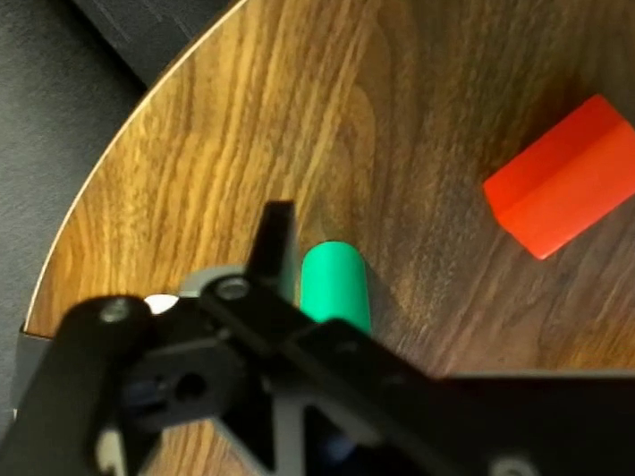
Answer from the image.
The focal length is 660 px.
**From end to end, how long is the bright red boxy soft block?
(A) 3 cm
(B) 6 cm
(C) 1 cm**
B

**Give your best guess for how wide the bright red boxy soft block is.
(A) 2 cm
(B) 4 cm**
B

